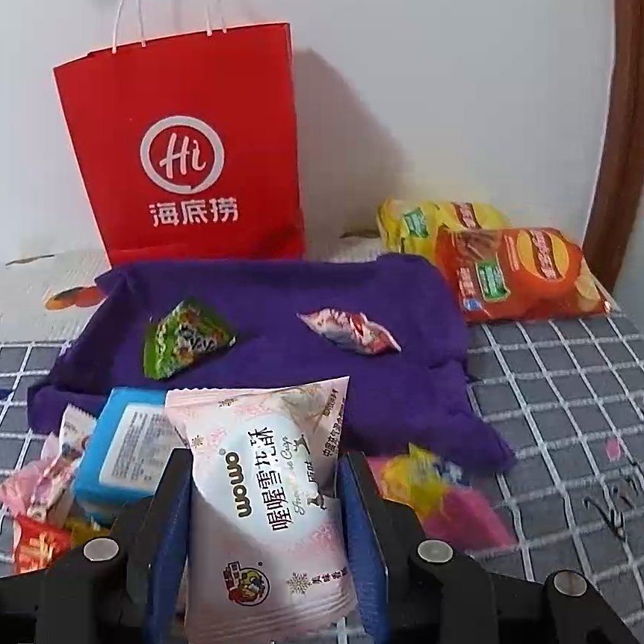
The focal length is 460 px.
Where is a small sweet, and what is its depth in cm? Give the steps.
Location: (190, 332)
Opposite edges: (143, 355), (218, 316)
Size in pixels = √((218 − 143)² + (355 − 316)²) = 85 px
Real size ≈ 7.8 cm
Distance from the camera = focal length × real size / size in pixels = 460 × 7.8 / 85 = 42.2 cm
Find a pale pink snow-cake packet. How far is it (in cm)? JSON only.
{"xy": [269, 574], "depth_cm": 9.8}
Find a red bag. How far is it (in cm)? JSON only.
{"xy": [182, 129], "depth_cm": 40.0}
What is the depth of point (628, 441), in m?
0.30
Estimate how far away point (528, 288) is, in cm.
40.9
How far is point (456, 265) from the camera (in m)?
0.43
